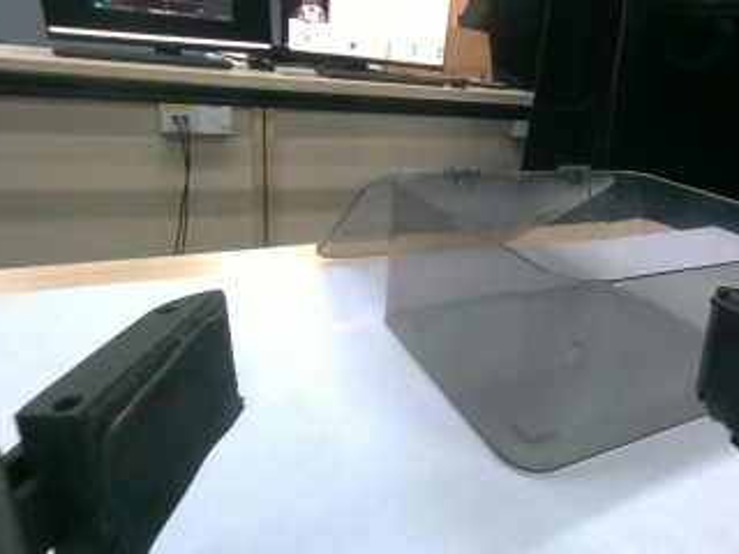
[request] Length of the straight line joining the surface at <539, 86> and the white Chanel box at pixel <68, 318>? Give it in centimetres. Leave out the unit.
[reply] no white Chanel box visible
[request] The box at pixel <608, 312>: less than 10 cm from camera? Yes or no?
[reply] no
